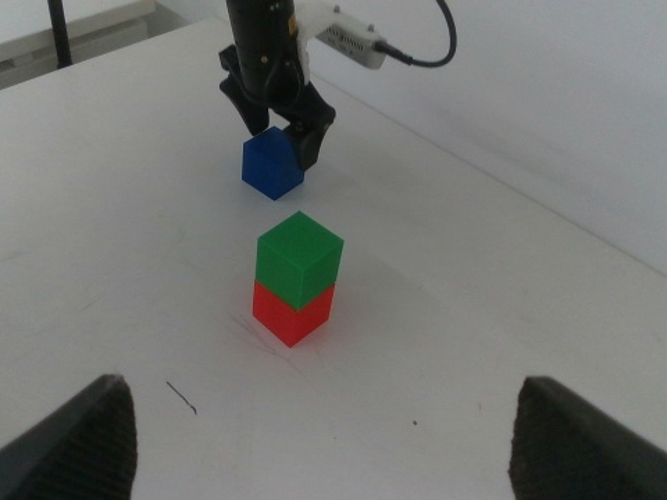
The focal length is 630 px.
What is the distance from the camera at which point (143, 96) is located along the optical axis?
787mm

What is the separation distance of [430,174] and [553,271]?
182mm

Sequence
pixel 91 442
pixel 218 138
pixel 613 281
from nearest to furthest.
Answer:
pixel 91 442 → pixel 613 281 → pixel 218 138

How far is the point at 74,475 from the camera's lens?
8.5cm

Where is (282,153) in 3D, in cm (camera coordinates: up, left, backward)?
(10.2, 5.3, -66.0)

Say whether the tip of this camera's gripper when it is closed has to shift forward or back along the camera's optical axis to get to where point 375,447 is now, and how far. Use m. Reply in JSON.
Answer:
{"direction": "forward", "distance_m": 0.388}

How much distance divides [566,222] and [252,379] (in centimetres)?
41.2

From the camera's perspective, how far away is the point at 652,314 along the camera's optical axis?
0.654 metres

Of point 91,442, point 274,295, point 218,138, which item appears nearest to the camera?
point 91,442

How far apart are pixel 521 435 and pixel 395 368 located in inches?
17.75

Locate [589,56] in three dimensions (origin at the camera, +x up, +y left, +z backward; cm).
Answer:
(18.9, -24.9, -63.1)

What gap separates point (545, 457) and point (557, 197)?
671mm

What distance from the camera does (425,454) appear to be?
51.0 centimetres

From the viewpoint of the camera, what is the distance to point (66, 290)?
1.865 feet

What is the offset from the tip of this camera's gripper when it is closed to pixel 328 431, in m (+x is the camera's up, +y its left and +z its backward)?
(-0.115, 0.003, -0.392)

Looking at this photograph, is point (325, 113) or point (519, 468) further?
point (325, 113)

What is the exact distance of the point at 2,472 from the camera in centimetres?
7.7

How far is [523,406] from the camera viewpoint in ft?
0.384

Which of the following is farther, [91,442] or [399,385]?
[399,385]

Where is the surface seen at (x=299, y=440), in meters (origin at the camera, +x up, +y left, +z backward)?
(-0.152, 0.027, -0.501)

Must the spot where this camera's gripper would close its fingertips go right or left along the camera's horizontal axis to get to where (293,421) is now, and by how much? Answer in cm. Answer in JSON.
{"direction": "left", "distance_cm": 3.2}

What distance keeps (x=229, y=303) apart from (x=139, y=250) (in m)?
0.110

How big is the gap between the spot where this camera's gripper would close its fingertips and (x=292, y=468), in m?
0.393

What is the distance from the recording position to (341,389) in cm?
54.0

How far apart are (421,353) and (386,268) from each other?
4.06 inches

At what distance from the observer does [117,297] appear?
0.570 metres

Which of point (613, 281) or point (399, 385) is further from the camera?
point (613, 281)
